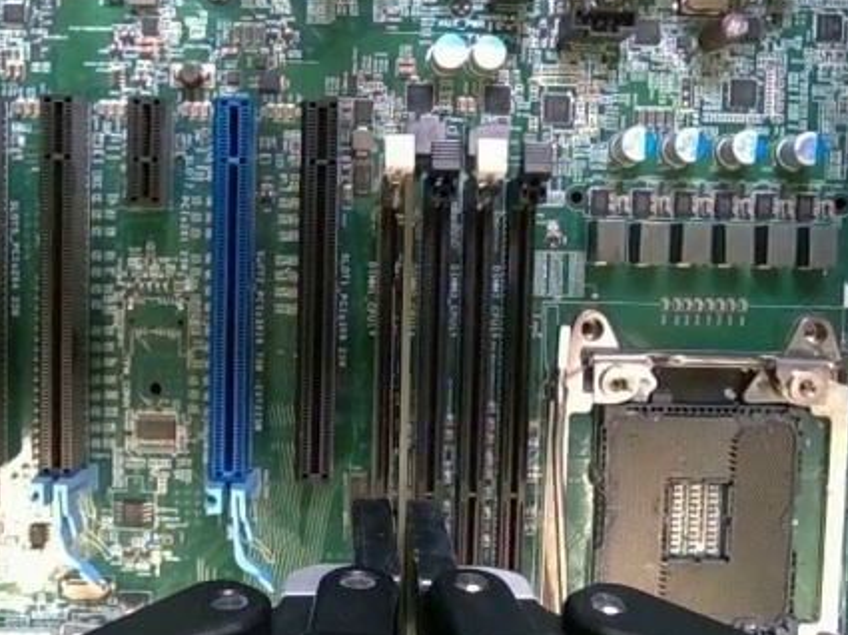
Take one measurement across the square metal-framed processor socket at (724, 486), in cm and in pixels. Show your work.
True size ≈ 7.6 cm
Opposite edges: (547, 484), (846, 489)
Size in pixels = √((846 − 547)² + (489 − 484)²) = 299 px
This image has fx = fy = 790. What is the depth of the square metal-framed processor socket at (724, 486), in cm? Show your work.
Depth = focal length × true size / size in pixels = 790 × 7.6 / 299 = 20.1 cm
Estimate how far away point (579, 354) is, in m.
0.19
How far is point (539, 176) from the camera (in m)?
0.17
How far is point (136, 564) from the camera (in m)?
0.19
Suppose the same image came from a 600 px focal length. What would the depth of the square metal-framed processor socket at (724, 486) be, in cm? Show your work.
Depth = focal length × true size / size in pixels = 600 × 7.6 / 299 = 15.3 cm
